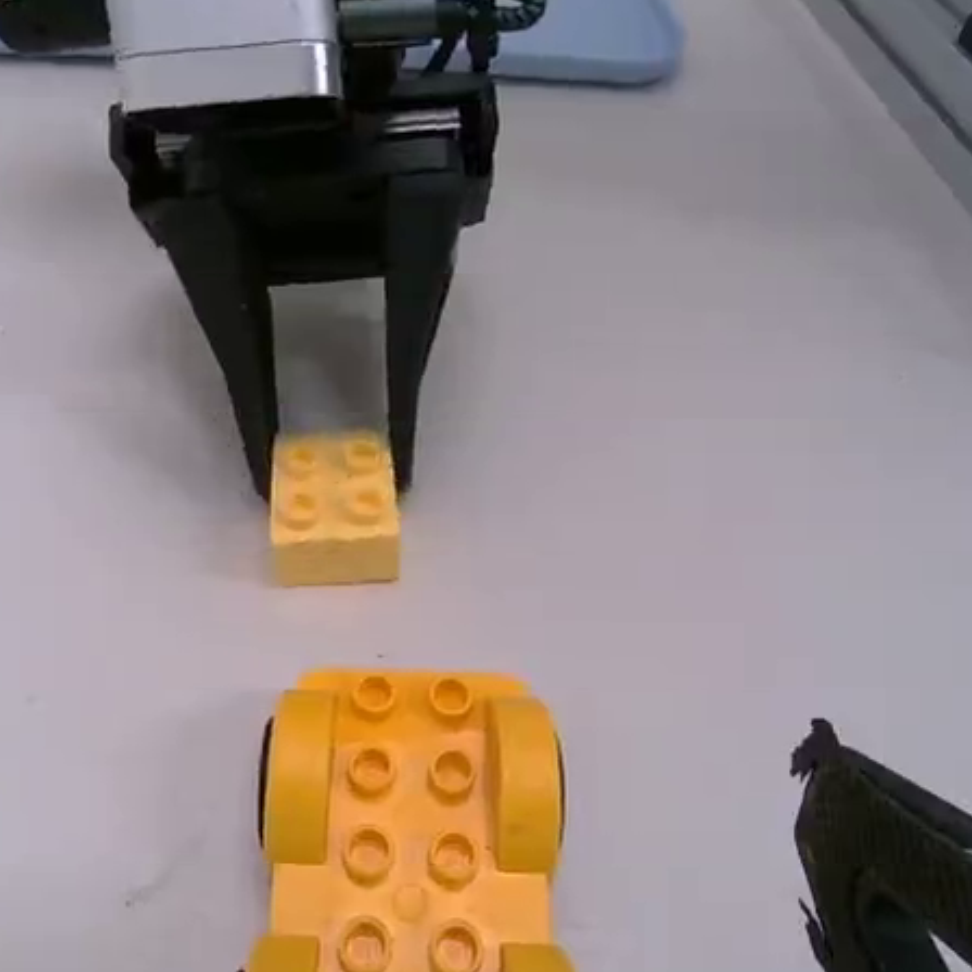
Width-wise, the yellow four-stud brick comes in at 32 millimetres.
